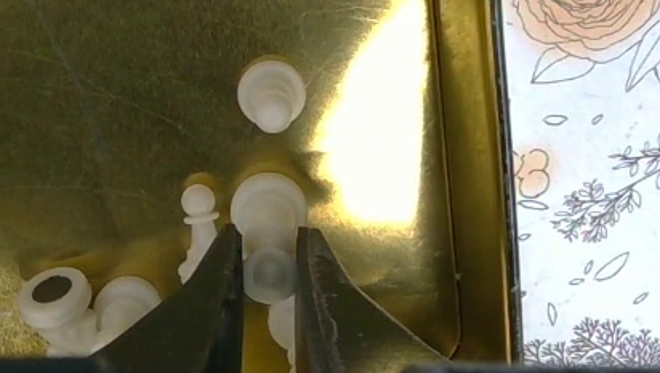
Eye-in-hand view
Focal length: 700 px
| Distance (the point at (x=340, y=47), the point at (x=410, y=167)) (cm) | 3.6 |
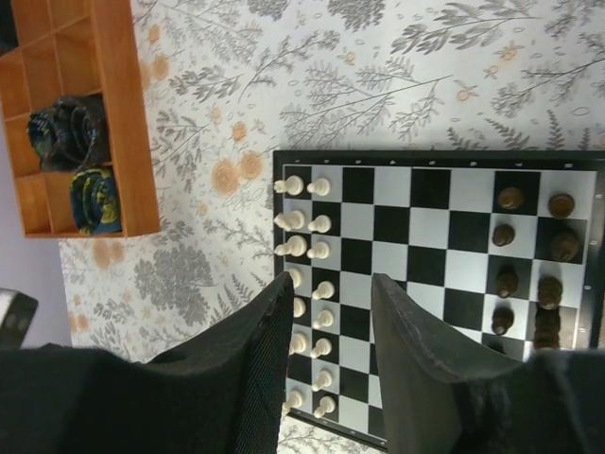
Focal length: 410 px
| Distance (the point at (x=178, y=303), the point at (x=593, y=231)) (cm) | 46.3 |
